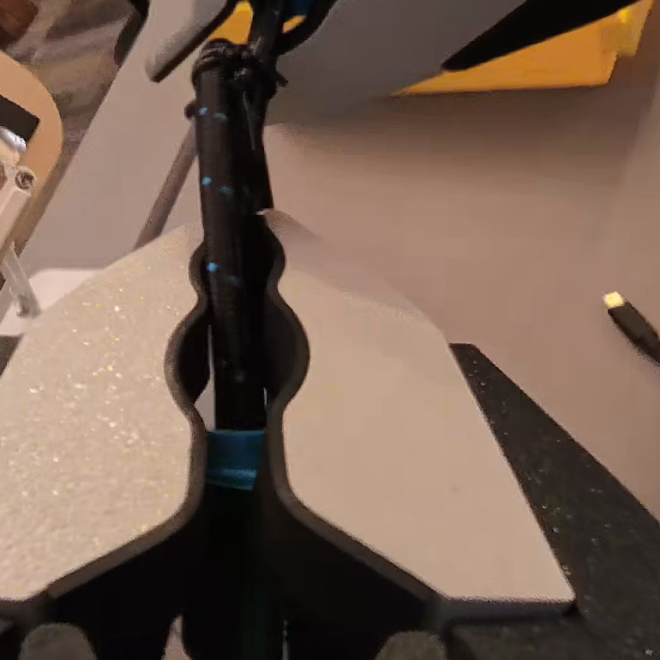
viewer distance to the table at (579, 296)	36.1 centimeters.
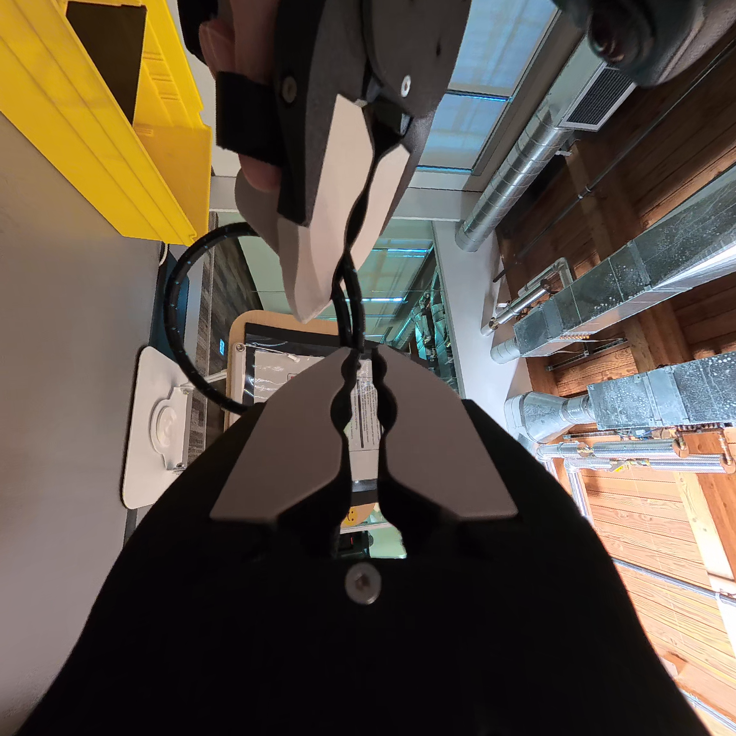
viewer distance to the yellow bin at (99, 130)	26.6 centimeters.
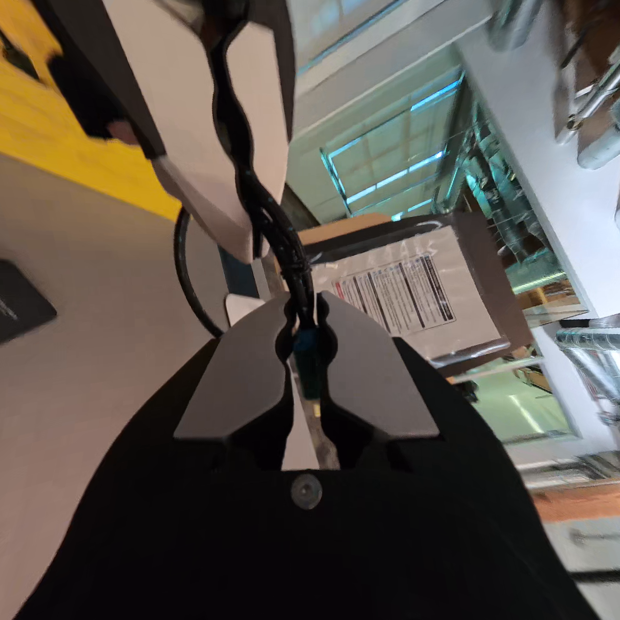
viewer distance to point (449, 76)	340.9 centimeters.
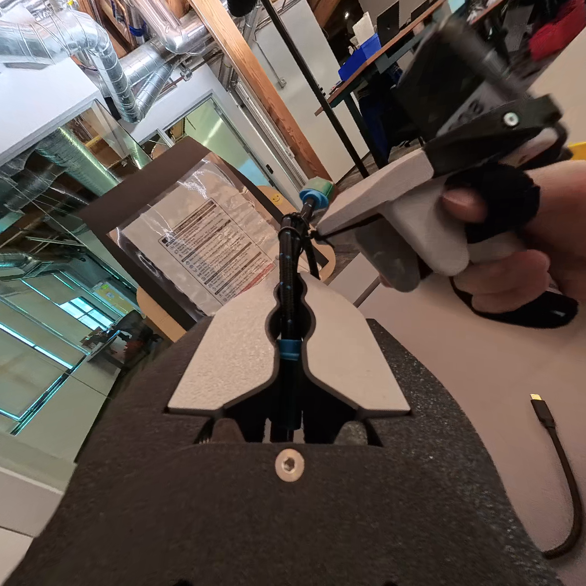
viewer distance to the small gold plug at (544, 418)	24.2 centimeters.
